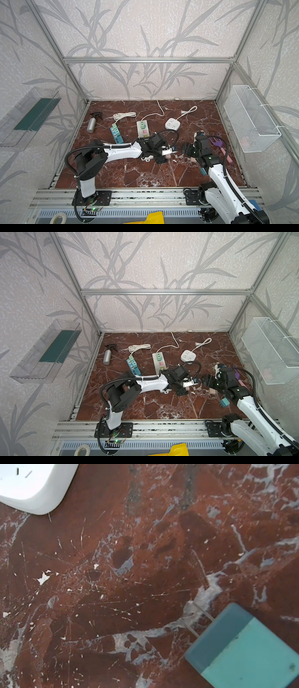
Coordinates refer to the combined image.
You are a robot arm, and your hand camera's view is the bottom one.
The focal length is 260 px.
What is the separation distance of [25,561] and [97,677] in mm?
123

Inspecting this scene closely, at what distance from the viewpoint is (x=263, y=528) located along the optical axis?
18.9 cm

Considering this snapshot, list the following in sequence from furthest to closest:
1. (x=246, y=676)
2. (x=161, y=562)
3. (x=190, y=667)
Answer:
(x=161, y=562), (x=190, y=667), (x=246, y=676)

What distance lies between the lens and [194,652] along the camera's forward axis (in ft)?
0.501

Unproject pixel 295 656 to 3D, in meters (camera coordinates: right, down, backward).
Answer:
(0.072, 0.039, -0.144)

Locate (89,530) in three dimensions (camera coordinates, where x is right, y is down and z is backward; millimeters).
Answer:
(-52, -35, -219)

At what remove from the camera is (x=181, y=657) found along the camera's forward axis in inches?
7.03

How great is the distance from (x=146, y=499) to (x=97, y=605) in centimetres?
8.8

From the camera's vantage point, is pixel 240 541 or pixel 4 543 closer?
pixel 240 541

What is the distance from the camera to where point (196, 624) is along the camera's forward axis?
182 mm

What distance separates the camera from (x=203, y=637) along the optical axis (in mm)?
154

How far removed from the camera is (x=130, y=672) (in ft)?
0.600

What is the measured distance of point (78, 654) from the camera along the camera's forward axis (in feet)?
0.638

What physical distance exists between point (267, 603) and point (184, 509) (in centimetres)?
8.3

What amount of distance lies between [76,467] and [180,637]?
0.534ft

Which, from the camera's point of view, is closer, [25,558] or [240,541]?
[240,541]

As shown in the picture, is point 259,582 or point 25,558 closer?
point 259,582

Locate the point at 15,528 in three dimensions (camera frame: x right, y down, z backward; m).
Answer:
(-0.132, -0.043, -0.240)

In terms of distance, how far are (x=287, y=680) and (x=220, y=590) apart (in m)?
0.063

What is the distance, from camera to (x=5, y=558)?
0.234 metres

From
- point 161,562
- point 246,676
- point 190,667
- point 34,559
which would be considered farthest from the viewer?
point 34,559

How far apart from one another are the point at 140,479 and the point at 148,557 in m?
0.062

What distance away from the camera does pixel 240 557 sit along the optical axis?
0.614ft
